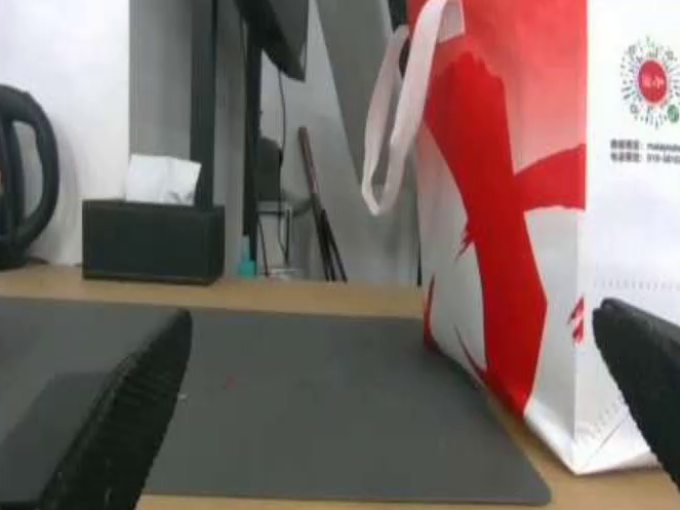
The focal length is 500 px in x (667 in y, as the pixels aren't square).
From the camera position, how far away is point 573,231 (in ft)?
1.00

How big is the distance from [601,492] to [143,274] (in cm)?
70.5

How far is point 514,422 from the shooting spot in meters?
0.38

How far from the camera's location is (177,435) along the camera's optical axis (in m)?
0.35

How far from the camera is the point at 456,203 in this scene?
0.37 metres

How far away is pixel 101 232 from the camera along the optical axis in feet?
2.63

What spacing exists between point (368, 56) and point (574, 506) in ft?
5.50

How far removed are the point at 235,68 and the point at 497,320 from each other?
105.8 centimetres

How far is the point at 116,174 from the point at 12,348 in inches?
18.43

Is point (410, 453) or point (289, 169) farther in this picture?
point (289, 169)

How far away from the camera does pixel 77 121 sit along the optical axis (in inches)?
35.79

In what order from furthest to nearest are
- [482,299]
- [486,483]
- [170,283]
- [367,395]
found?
1. [170,283]
2. [367,395]
3. [482,299]
4. [486,483]

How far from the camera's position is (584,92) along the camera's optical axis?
0.993 ft

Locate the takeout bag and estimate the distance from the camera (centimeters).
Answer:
(637, 185), 30.7 centimeters

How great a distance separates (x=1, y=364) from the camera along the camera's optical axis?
17.94 inches

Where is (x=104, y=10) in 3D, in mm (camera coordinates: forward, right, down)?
(884, -412, -321)

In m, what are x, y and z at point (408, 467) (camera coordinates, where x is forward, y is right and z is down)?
(0.323, 0.045, 0.104)

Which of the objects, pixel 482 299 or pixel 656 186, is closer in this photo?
pixel 656 186
